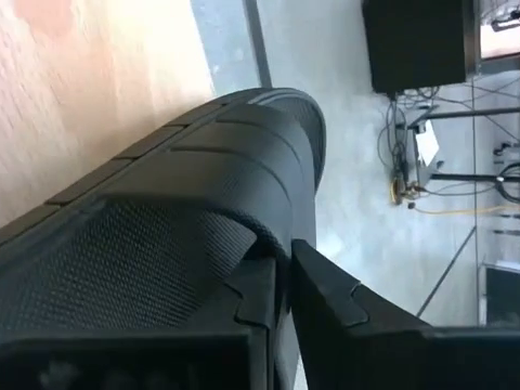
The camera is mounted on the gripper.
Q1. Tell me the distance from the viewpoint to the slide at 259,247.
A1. around 9.6 centimetres

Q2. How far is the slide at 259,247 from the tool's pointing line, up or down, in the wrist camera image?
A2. 0.8 centimetres up

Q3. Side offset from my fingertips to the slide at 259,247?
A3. 0.9 centimetres to the left

